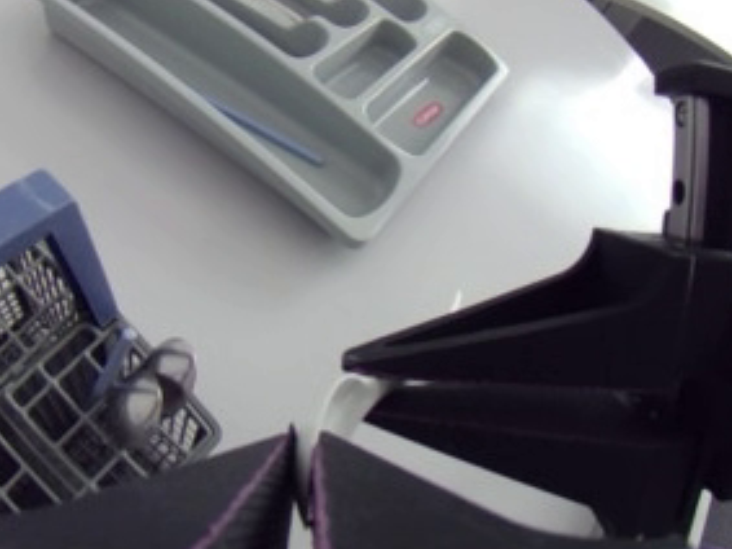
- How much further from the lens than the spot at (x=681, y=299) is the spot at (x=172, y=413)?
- Approximately 0.084m.
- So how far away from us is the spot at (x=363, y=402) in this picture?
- Approximately 0.132m.
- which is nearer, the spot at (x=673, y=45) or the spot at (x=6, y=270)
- The spot at (x=6, y=270).
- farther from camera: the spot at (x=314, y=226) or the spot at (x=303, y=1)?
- The spot at (x=303, y=1).
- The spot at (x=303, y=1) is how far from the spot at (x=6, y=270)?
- Approximately 0.414m.
